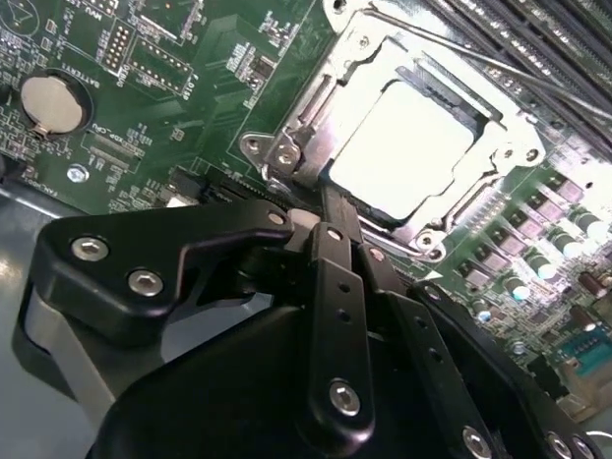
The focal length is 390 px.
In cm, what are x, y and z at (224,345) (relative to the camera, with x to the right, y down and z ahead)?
(-1.5, 2.1, 7.1)

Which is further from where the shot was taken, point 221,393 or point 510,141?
point 510,141

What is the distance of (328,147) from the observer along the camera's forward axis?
0.466 ft

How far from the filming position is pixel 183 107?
0.140m

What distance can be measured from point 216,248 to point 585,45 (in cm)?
14.0

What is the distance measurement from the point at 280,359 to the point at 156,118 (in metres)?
0.107

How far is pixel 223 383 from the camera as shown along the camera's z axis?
0.209 feet

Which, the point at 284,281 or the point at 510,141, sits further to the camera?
the point at 510,141

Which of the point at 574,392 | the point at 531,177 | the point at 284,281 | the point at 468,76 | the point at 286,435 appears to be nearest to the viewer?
the point at 286,435

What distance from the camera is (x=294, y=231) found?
121mm

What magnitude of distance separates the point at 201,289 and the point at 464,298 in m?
0.142

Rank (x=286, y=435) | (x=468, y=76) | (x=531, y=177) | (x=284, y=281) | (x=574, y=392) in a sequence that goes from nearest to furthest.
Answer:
(x=286, y=435) < (x=284, y=281) < (x=468, y=76) < (x=531, y=177) < (x=574, y=392)

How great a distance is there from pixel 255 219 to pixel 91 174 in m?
0.086

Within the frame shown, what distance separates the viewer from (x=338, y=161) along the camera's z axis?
0.145 m

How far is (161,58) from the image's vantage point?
131mm

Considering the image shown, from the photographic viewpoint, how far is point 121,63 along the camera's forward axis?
0.132m

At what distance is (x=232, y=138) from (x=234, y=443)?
0.372ft

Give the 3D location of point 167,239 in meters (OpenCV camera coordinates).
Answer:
(-0.030, 0.002, 0.084)

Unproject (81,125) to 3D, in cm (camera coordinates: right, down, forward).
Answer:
(-8.1, -3.8, 13.8)

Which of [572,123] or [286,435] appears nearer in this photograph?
[286,435]

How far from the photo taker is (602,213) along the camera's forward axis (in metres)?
0.169

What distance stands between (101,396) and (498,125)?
0.477 feet

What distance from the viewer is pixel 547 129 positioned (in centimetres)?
14.9
